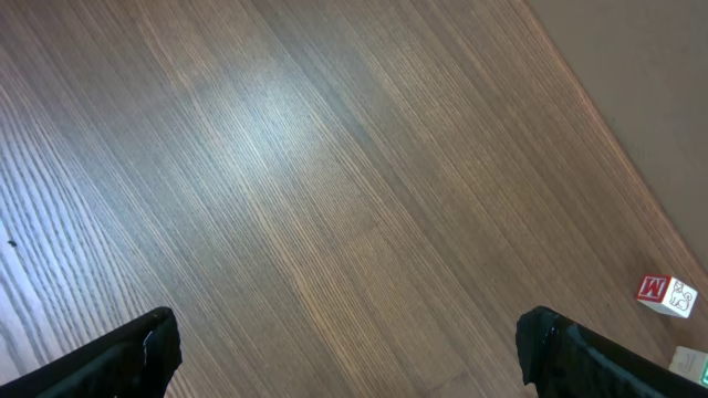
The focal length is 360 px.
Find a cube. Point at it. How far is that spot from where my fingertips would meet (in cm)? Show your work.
Where the fingertips would meet: at (350, 327), depth ≈ 9.5 cm
Cube: at (665, 293), depth ≈ 34.9 cm
Ahead = object depth − fingertip depth = 34.9 − 9.5 = 25.4 cm
Right of the fingertips ≈ 30.6 cm
Down from the fingertips ≈ 5.8 cm
Distance = √(ahead² + right² + down²) = √(25.4² + 30.6² + 5.8²) = 40.2 cm
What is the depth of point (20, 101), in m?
0.332
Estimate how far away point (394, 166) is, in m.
0.366
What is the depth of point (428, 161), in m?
0.371
